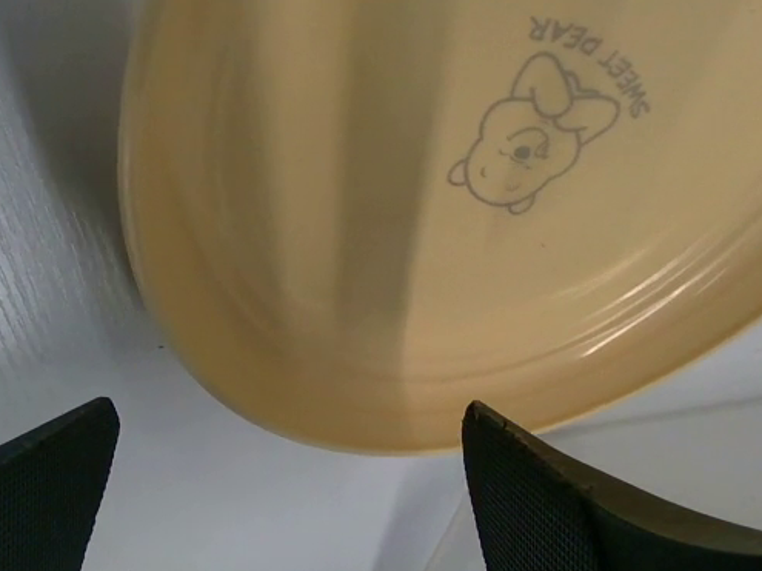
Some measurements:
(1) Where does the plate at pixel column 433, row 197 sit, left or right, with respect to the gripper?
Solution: With respect to the fingers, the plate at pixel column 433, row 197 is located on the right.
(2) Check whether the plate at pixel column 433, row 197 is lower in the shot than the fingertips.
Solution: No.
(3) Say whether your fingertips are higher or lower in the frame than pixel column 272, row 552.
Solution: In the frame, the fingertips appear higher than pixel column 272, row 552.
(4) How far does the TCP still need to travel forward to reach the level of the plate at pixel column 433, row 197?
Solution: The gripper's remaining advance to be level with the plate at pixel column 433, row 197 is 4.3 centimeters.
